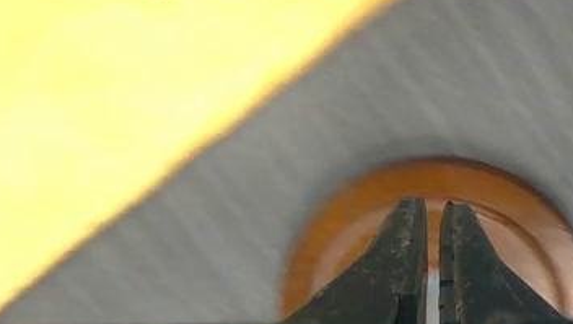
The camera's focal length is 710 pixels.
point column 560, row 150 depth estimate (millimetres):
220
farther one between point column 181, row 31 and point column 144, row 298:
point column 144, row 298
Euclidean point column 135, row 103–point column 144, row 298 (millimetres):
76
